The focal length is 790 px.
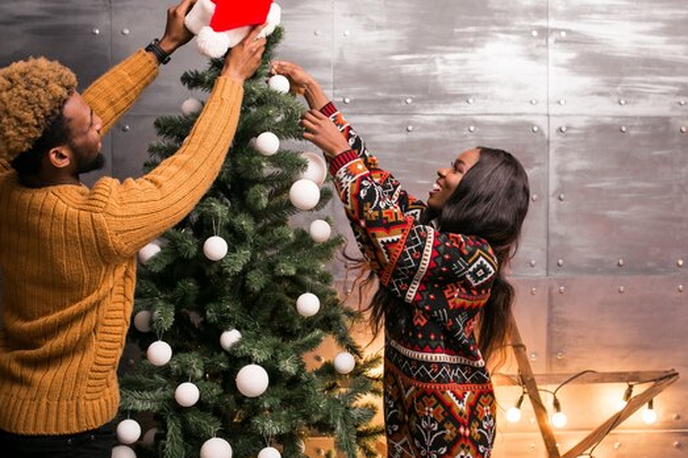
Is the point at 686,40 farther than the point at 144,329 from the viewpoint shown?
Yes

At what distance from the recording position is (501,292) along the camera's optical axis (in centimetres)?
245

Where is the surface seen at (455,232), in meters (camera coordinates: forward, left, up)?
(2.23, -0.32, -0.01)

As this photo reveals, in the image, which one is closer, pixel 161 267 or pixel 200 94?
pixel 161 267

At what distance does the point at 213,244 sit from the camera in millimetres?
1976

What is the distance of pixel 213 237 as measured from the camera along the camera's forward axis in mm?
1983

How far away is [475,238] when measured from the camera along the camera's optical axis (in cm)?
216

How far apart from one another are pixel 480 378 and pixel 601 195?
1252 millimetres

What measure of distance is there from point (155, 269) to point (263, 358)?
36 centimetres

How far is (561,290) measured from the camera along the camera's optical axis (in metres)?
3.17

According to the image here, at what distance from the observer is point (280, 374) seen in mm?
2134

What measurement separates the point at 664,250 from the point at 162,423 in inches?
84.3

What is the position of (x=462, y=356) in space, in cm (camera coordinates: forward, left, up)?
(220, -33, -35)

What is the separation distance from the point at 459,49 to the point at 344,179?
124cm

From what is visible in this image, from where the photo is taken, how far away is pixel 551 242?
3148 mm

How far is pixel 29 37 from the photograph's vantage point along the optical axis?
9.65ft

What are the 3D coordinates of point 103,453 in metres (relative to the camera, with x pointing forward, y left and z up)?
(1.85, 0.57, -0.53)

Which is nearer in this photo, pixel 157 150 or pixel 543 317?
pixel 157 150

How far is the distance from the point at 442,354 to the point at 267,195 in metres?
0.65

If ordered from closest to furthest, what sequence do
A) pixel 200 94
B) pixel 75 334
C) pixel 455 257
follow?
1. pixel 75 334
2. pixel 455 257
3. pixel 200 94

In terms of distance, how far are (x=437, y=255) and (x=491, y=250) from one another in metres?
0.19

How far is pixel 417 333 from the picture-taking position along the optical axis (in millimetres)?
2169

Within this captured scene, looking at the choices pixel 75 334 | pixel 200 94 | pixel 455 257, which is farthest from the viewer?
pixel 200 94
